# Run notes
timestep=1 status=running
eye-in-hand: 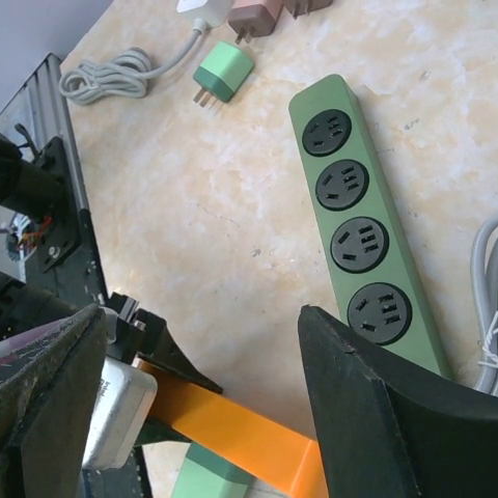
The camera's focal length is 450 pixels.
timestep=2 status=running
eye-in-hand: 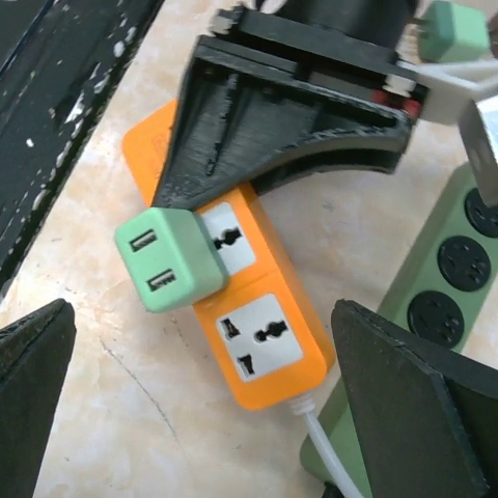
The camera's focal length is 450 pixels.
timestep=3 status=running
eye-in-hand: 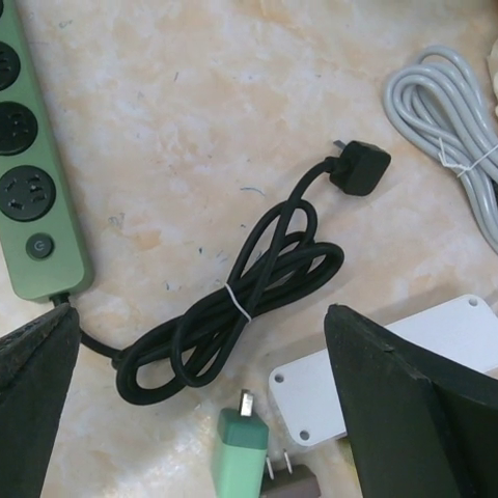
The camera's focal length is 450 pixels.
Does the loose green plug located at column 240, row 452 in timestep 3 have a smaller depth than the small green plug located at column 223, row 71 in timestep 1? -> Yep.
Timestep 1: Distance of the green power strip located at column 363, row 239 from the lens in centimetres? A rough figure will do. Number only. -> 27
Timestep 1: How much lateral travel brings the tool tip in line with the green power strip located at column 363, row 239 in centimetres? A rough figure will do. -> right: 9
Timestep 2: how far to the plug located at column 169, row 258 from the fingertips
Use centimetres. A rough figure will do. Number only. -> 4
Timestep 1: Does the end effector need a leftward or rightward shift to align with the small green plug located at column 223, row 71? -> right
